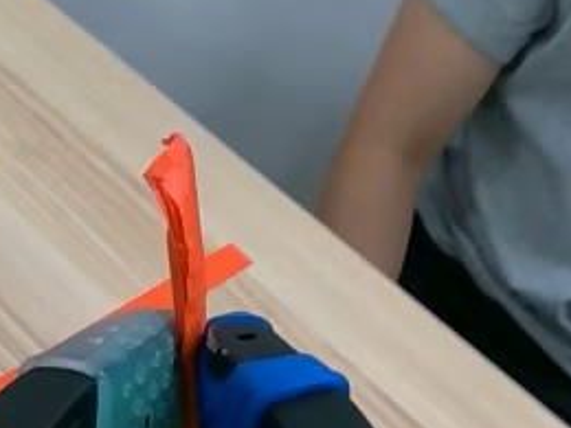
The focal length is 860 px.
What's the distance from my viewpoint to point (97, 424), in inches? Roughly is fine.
I'd estimate 4 in.

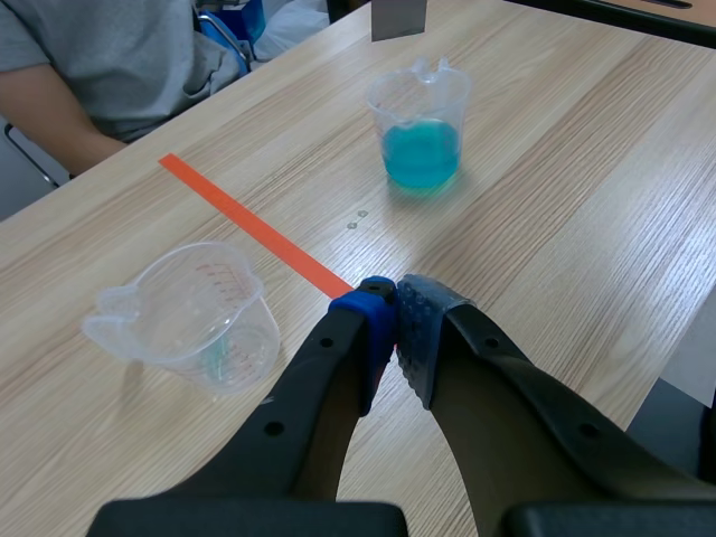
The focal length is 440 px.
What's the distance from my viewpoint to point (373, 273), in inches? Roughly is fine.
I'd estimate 15 in.

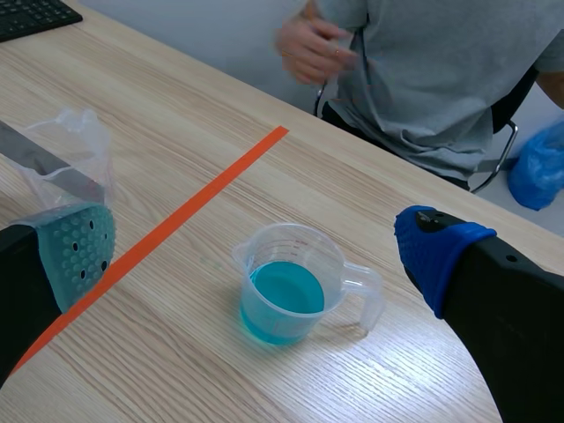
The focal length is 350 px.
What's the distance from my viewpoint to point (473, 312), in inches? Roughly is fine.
I'd estimate 3 in.

